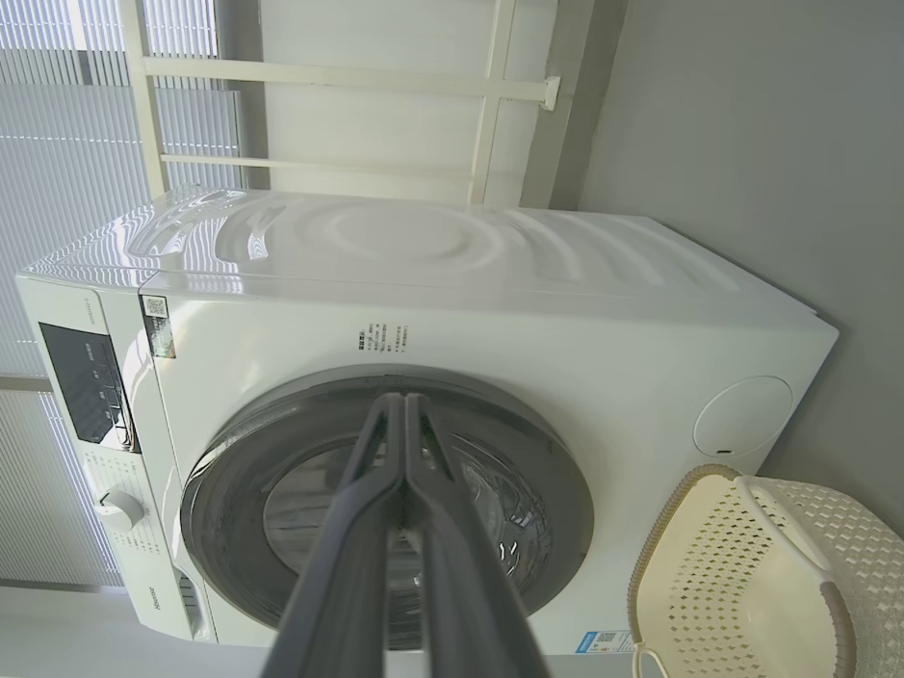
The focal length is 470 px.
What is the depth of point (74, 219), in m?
1.303
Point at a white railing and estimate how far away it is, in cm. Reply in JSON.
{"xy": [494, 89], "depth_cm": 104.1}
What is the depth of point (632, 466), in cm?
51.2
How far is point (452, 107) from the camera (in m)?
1.109
